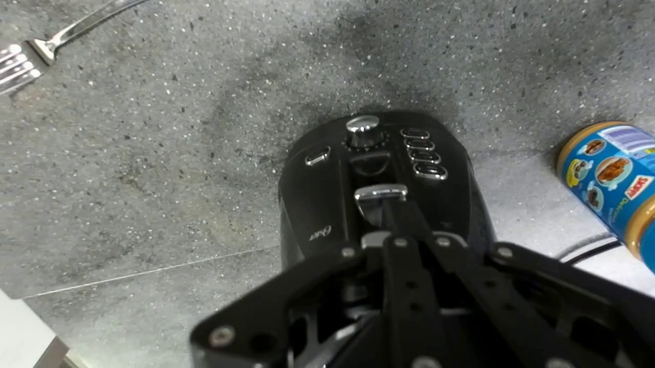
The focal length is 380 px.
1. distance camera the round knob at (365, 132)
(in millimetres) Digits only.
251
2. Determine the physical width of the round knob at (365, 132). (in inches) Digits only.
0.9
